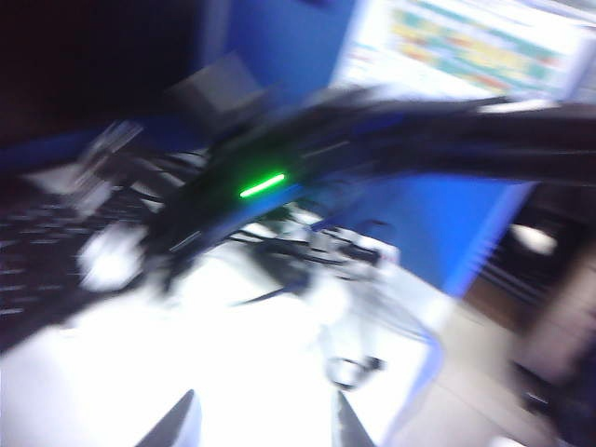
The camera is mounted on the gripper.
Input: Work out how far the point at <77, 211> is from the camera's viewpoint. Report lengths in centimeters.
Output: The point at <77, 211> sits about 52.6 cm away.
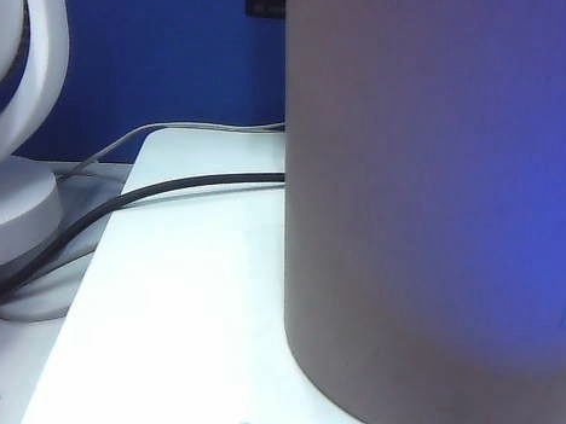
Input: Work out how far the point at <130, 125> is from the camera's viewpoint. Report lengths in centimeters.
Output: The point at <130, 125> sits about 60.8 cm away.
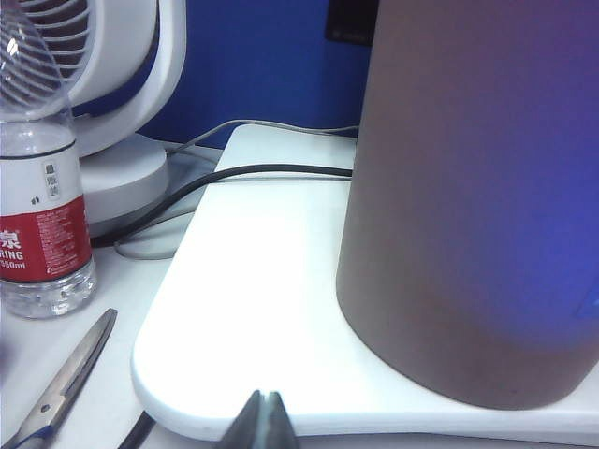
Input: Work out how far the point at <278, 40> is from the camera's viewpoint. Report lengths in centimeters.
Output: The point at <278, 40> sits about 54.6 cm away.
